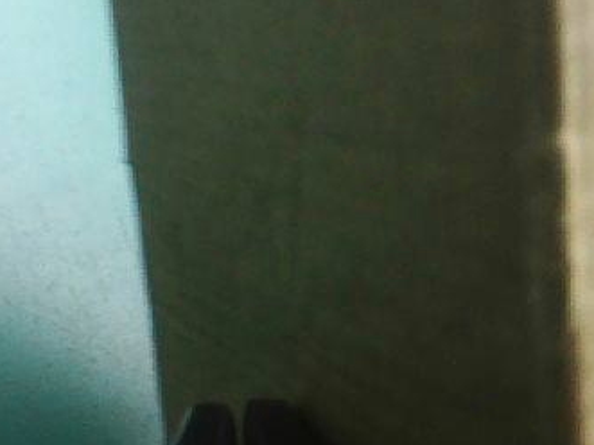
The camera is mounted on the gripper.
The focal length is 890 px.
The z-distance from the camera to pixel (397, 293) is 9 cm.
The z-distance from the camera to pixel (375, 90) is 9 cm.
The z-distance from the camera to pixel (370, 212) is 9 cm.
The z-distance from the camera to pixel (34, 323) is 37 cm.
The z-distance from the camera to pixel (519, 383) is 8 cm.
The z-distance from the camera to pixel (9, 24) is 45 cm.
